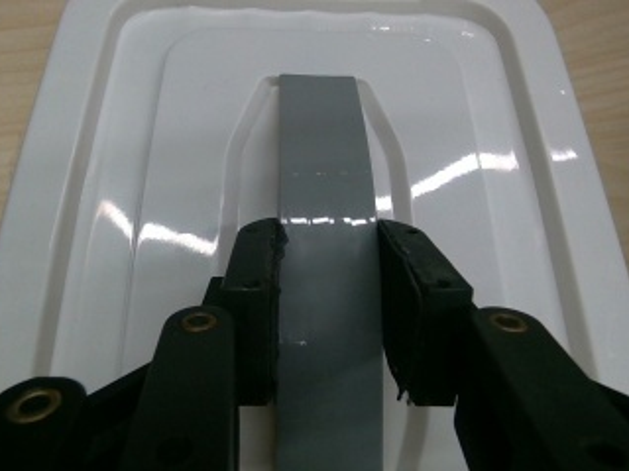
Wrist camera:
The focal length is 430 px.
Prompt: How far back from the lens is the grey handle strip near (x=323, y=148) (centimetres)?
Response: 14

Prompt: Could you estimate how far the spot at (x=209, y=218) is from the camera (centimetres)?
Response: 16

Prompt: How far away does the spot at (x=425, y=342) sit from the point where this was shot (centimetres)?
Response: 8

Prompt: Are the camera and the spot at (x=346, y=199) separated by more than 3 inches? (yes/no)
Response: Yes

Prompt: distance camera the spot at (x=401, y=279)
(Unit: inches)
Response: 3

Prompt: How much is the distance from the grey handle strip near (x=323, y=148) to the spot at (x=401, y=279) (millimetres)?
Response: 70

